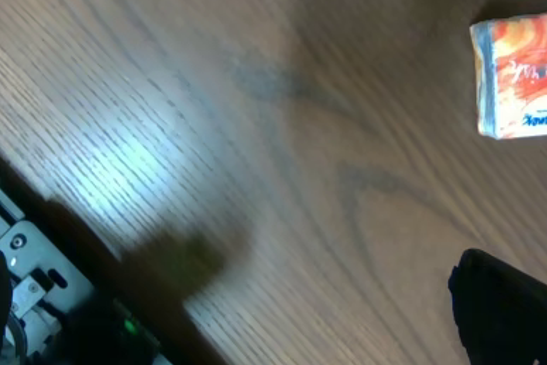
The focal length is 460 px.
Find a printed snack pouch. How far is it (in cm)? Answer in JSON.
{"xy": [523, 44], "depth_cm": 26.9}
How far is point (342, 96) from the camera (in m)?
0.309
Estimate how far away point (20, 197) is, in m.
0.325
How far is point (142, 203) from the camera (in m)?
0.321
